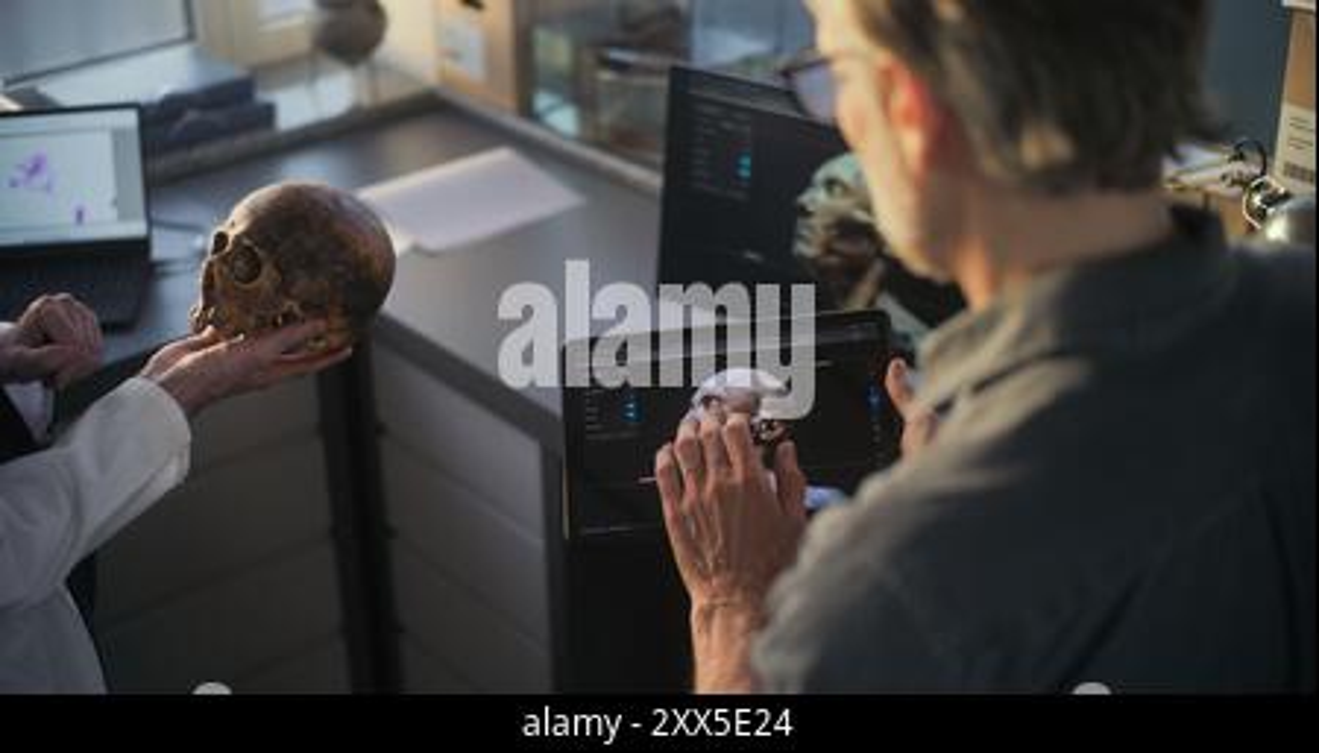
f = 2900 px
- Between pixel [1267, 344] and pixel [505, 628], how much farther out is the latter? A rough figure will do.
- About 1.4 m.
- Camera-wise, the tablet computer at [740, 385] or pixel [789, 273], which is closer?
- The tablet computer at [740, 385].
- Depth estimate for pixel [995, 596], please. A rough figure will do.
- About 1.7 m.
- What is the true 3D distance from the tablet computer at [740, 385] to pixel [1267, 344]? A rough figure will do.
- About 0.7 m.
